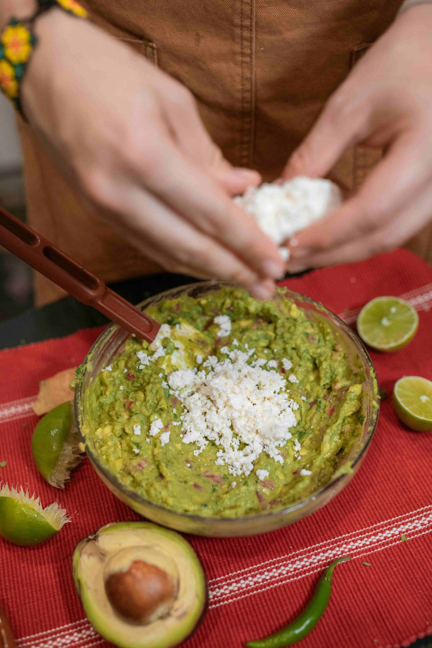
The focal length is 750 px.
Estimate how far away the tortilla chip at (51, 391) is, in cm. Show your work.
Edges: (76, 367), (37, 415)
Actual size ~ 4.4 cm
Apparent size = sqrt((76 - 37)**2 + (415 - 367)**2) = 62 px
Distance = focal length * actual size / apparent size = 750 * 4.4 / 62 = 53.2 cm
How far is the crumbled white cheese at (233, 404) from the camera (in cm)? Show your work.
Edges: (182, 404), (298, 405)
Actual size ~ 7.4 cm
Apparent size = sqrt((298 - 182)**2 + (405 - 404)**2) = 116 px
Distance = focal length * actual size / apparent size = 750 * 7.4 / 116 = 47.8 cm
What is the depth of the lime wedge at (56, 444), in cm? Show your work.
Edges: (49, 412), (63, 488)
Actual size ~ 5.1 cm
Apparent size = sqrt((63 - 49)**2 + (488 - 412)**2) = 77 px
Distance = focal length * actual size / apparent size = 750 * 5.1 / 77 = 49.7 cm
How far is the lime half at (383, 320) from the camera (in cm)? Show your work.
Edges: (356, 323), (418, 323)
Actual size ~ 4.6 cm
Apparent size = 418 - 356 = 62 px
Distance = focal length * actual size / apparent size = 750 * 4.6 / 62 = 55.6 cm
